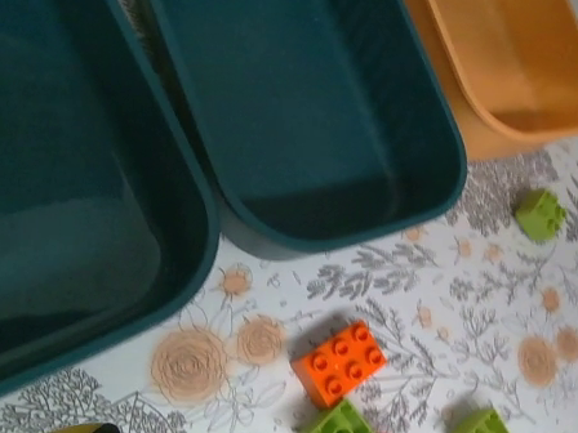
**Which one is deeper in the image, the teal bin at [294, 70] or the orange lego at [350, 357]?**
It would be the teal bin.

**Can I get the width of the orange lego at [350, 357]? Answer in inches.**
Somewhere near 1.2 inches.

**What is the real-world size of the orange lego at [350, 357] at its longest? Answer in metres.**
0.050 metres end to end.

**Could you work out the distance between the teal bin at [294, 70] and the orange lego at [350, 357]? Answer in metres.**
Roughly 0.206 metres in a straight line.

